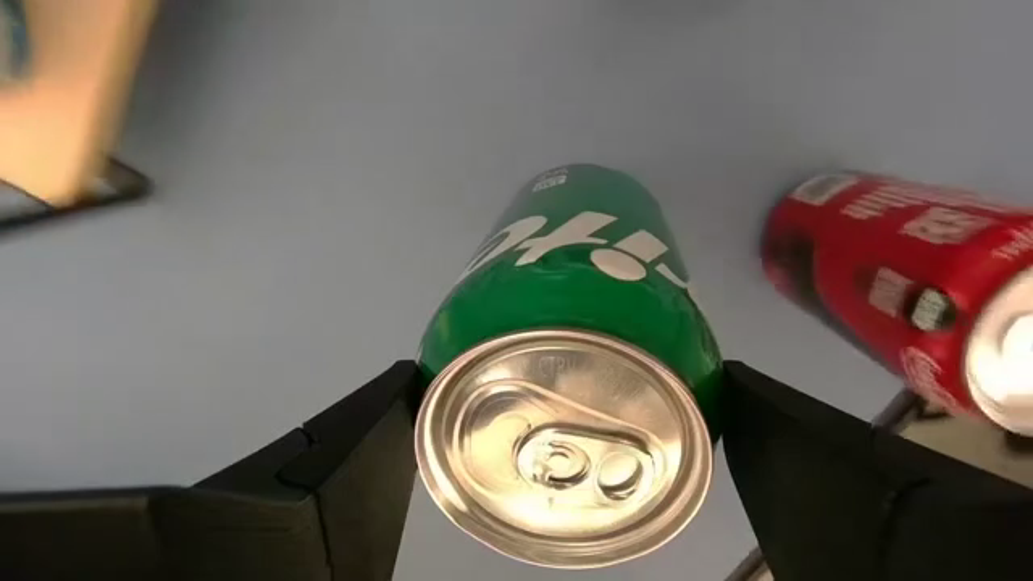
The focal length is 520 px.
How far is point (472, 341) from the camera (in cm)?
9.4
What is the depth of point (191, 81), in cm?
22.5
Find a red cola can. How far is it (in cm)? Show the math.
Pixel: (898, 255)
Endpoints: (887, 367), (941, 187)
Size in the image = sqrt((941 - 887)^2 + (367 - 187)^2) = 188 px
Physical size ≈ 6.6 cm
Distance from the camera = focal length * physical size / size in the image = 520 * 6.6 / 188 = 18.3 cm
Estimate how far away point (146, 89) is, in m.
0.23
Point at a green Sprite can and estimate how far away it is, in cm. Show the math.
Pixel: (572, 360)
Endpoints: (420, 358), (718, 373)
Size in the image = sqrt((718 - 420)^2 + (373 - 358)^2) = 298 px
Physical size ≈ 5.7 cm
Distance from the camera = focal length * physical size / size in the image = 520 * 5.7 / 298 = 9.9 cm
